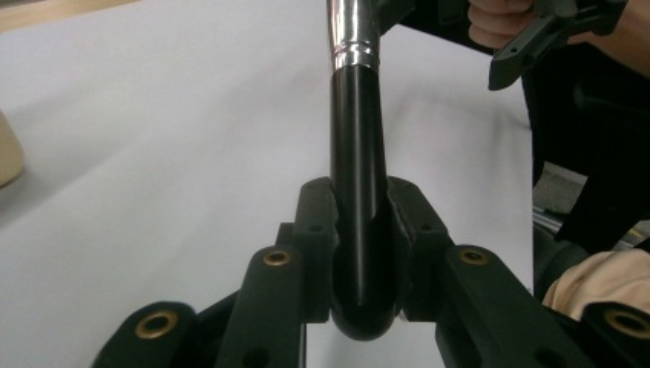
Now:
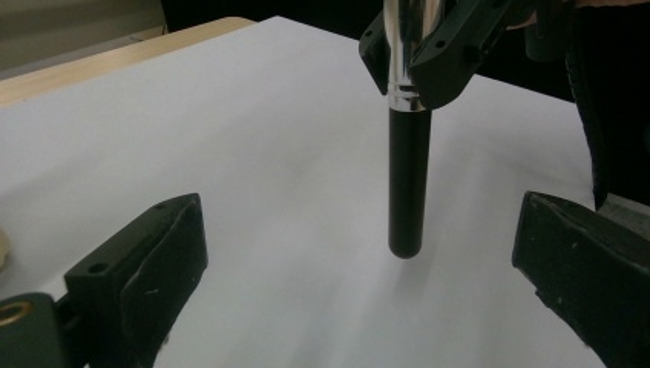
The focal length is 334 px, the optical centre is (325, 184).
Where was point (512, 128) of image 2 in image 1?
[466, 80]
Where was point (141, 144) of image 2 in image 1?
[130, 80]
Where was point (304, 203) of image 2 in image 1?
[287, 132]
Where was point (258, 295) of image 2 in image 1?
[254, 198]
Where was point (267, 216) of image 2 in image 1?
[256, 141]
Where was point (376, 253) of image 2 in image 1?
hidden
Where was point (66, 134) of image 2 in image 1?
[51, 68]
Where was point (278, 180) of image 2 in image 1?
[263, 113]
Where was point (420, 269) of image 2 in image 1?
hidden
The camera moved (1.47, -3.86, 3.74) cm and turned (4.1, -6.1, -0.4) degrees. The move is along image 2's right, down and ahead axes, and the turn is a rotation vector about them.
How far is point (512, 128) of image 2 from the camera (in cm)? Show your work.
Match in image 1: (466, 80)
Lens distortion: small
Without the rotation = (466, 80) rotated by (-4.1, 6.1, 0.4) degrees = (507, 102)
Parallax in y = 102 − 128 = -26 px
Pixels from centre = 102 − 184 = -82 px
Depth = (focal length × move down − pixels from centre × move ahead) / parallax = (334 × (-3.86) − (-82) × 3.74) / (-26) = (-1289.24 − (-306.68)) / (-26) = -982.56 / (-26) = 37.8 cm
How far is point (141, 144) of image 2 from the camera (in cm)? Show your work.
Match in image 1: (130, 80)
Lens distortion: small
Without the rotation = (130, 80) rotated by (-4.1, 6.1, 0.4) degrees = (179, 109)
Parallax in x = 179 − 141 = 38 px
Pixels from centre = 179 − 325 = -146 px
Depth = (focal length × move right − pixels from centre × move ahead) / parallax = (334 × 1.47 − (-146) × 3.74) / 38 = (490.98 − (-546.04)) / 38 = 1037.02 / 38 = 27.3 cm
